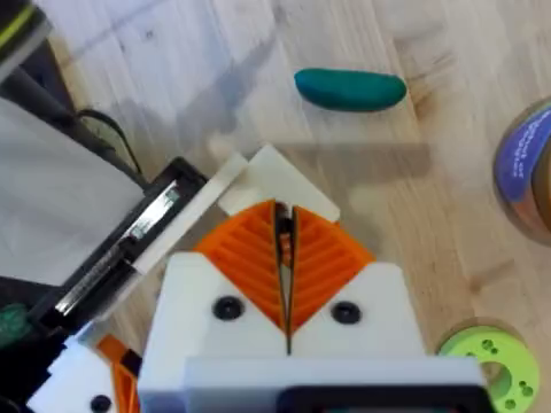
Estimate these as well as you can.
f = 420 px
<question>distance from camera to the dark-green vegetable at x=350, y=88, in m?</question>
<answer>Approx. 0.335 m.</answer>
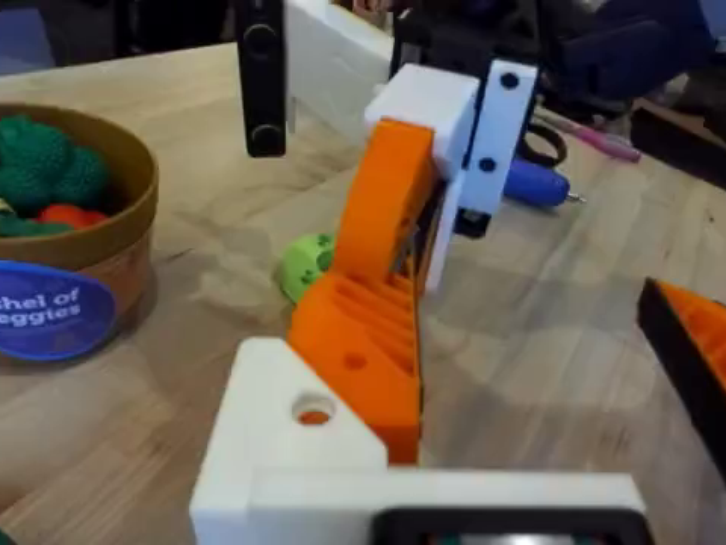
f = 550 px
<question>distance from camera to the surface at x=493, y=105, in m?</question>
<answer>Approx. 0.218 m.</answer>
